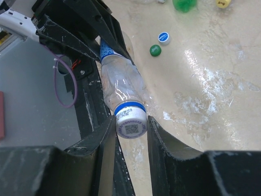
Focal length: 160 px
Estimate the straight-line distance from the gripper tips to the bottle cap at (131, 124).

~1.4cm

